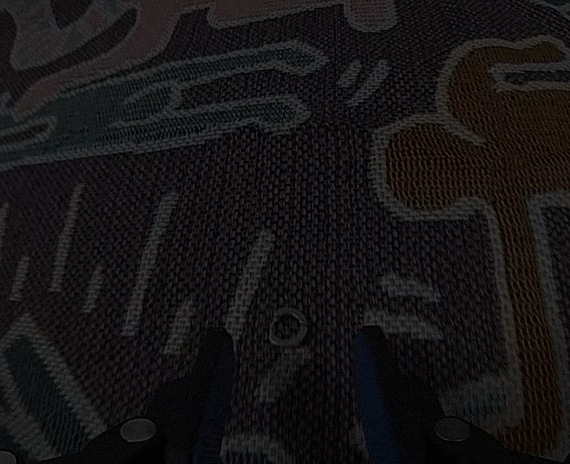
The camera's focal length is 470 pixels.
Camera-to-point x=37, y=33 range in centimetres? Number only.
30
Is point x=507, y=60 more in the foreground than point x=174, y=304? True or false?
false
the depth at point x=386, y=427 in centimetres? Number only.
8
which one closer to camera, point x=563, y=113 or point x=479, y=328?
point x=479, y=328
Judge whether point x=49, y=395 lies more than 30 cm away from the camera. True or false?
false
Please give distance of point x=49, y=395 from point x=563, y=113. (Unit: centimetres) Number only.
24
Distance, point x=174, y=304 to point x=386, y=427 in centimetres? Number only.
10
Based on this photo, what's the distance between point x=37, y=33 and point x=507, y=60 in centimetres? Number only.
32
